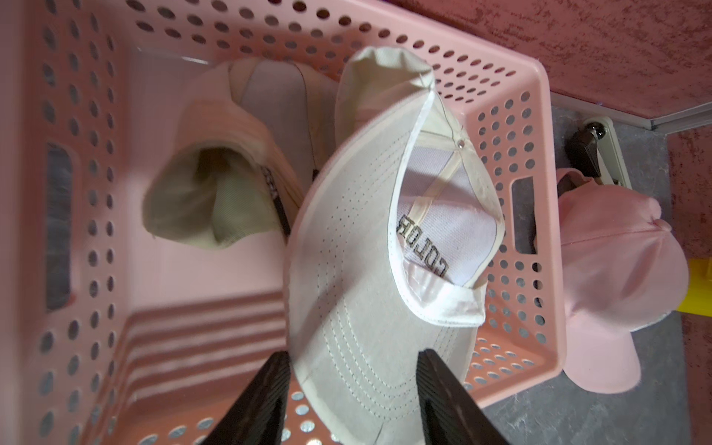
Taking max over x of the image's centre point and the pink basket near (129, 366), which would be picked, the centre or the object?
the centre
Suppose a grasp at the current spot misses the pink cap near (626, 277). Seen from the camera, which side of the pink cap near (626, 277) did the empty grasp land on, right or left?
left
